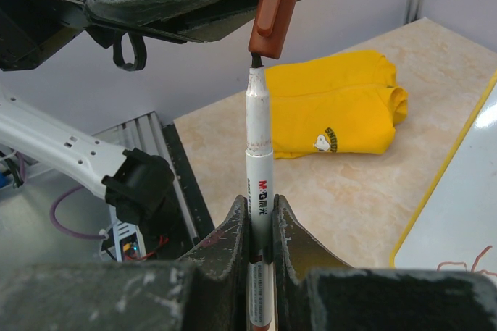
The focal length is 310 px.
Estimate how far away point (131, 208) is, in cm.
40.4
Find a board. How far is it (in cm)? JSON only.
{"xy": [493, 226], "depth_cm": 31.7}
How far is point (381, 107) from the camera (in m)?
0.518
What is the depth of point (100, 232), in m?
0.512
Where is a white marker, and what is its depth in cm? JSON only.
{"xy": [259, 151], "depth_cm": 11.2}
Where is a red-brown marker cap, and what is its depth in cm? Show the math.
Pixel: (272, 40)
Opposite edges: (255, 13), (289, 22)
Size in the image = sqrt((289 - 255)^2 + (22 - 13)^2) = 35 px
Physical size ≈ 1.1 cm
Distance = focal length * physical size / size in the image = 310 * 1.1 / 35 = 9.7 cm
